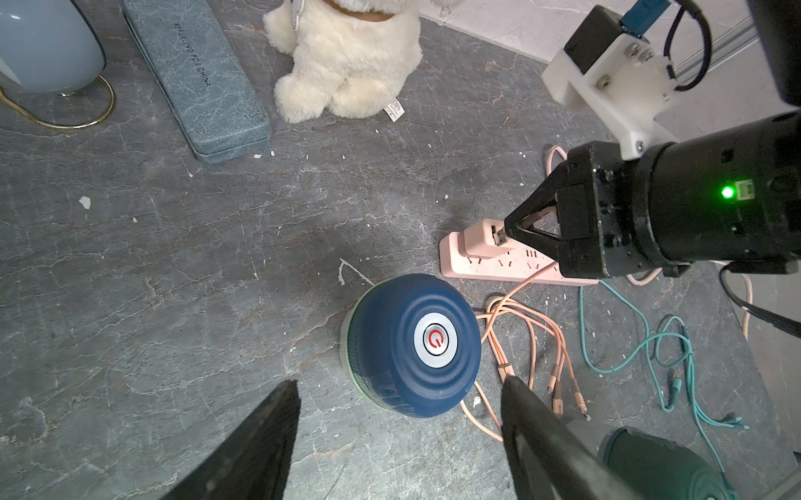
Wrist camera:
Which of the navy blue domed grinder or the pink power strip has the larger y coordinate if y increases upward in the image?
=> the pink power strip
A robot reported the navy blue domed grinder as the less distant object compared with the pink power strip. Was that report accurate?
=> yes
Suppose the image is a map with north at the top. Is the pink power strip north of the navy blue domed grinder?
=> yes
